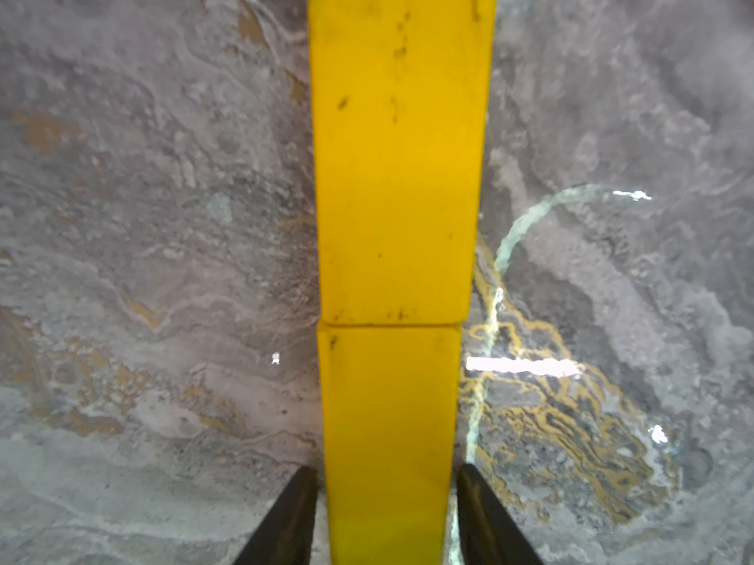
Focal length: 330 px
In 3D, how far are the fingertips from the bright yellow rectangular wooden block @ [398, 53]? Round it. 10 cm in a straight line.
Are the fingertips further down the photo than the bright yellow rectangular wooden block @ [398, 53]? Yes.
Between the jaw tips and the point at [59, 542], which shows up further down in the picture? The point at [59, 542] is further down in the picture.
